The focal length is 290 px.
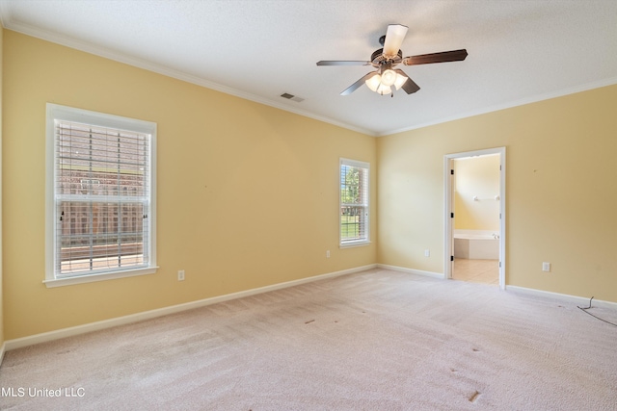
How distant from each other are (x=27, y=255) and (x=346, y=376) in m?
2.86

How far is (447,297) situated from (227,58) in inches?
159

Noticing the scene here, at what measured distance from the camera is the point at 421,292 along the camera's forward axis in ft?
13.8

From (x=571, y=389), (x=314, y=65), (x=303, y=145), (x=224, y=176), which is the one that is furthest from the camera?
(x=303, y=145)

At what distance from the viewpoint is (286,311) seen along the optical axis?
11.1 ft

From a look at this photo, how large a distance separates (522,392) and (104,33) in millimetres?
4333

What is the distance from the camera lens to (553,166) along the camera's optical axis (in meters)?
3.93

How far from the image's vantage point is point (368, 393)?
6.23 ft

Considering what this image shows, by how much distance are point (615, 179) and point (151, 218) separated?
5.46m

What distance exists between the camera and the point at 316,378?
205 centimetres

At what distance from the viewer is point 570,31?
2518mm

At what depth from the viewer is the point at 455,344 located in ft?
8.49

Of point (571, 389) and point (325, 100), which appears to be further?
point (325, 100)

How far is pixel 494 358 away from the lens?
7.68 ft

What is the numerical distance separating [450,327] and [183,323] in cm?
275

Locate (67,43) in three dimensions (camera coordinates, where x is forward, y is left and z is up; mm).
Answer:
(2688, 2243, 1504)

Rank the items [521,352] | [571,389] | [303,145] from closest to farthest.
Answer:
[571,389] → [521,352] → [303,145]

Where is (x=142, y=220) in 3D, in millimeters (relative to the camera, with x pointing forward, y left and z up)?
(3141, 1805, -167)

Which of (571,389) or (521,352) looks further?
(521,352)

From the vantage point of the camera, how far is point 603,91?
3.56 m

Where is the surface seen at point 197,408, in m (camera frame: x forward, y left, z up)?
(1.75, 0.67, -1.23)

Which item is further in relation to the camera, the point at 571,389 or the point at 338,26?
the point at 338,26

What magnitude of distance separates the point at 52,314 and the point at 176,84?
8.65 ft
